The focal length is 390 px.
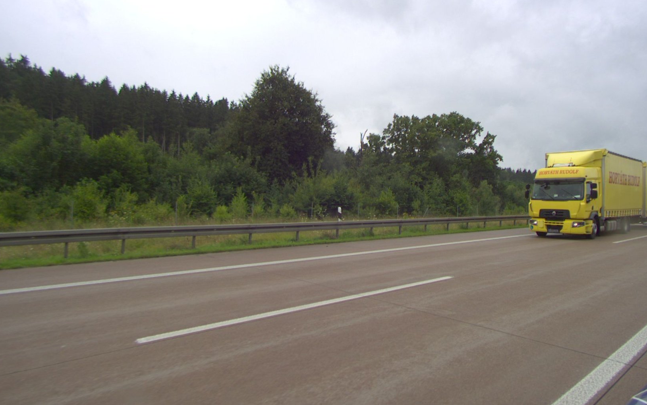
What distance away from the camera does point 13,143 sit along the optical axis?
29056mm

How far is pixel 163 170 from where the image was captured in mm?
34307

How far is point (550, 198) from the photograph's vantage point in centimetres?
1774

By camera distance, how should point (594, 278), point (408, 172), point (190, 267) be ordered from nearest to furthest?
point (594, 278) < point (190, 267) < point (408, 172)

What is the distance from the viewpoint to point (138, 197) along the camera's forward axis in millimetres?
30919

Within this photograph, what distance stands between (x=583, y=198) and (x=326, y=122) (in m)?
35.0

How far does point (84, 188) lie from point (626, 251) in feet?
89.9

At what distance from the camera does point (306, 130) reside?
46481mm

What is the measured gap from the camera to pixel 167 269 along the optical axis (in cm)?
857

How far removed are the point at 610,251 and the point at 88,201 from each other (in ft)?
86.5

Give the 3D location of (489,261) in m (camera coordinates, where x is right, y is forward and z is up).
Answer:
(4.24, 10.03, -1.45)

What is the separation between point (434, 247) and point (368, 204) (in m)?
25.5

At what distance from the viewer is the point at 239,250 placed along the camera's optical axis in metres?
12.0

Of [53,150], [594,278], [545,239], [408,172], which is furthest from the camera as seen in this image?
[408,172]

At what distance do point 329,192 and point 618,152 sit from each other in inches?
821

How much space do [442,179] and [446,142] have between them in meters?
10.8

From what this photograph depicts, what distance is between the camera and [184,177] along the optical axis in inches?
1369

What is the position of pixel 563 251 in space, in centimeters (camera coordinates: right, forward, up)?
(740, 1208, -145)

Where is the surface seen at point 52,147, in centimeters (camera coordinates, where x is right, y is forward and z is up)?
(-1943, 2844, 379)

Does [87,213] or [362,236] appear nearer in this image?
[362,236]

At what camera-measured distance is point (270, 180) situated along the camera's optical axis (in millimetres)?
43310

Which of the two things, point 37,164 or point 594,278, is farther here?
point 37,164
